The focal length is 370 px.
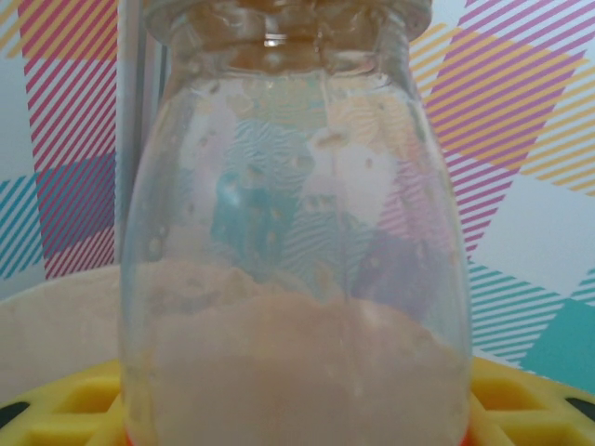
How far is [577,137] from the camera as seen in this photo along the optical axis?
27.0cm

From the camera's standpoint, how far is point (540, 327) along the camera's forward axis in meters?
0.333

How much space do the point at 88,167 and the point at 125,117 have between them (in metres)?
0.060

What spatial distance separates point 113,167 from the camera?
371 millimetres

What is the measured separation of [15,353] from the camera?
0.234 m

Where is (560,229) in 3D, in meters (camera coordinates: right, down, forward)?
(0.220, 0.004, 0.297)

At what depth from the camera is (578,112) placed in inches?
10.40

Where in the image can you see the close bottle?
(297, 232)

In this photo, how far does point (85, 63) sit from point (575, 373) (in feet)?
1.687

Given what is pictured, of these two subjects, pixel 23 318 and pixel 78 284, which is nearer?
pixel 23 318

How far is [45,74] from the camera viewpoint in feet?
0.877

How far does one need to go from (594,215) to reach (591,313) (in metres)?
0.092

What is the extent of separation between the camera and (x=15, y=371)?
0.237 m

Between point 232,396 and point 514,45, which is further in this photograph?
point 514,45

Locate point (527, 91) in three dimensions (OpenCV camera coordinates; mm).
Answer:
(176, -99, 270)

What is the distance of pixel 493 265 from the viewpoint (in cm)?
32.6

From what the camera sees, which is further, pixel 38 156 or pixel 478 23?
pixel 38 156

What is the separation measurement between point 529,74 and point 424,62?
0.247 ft
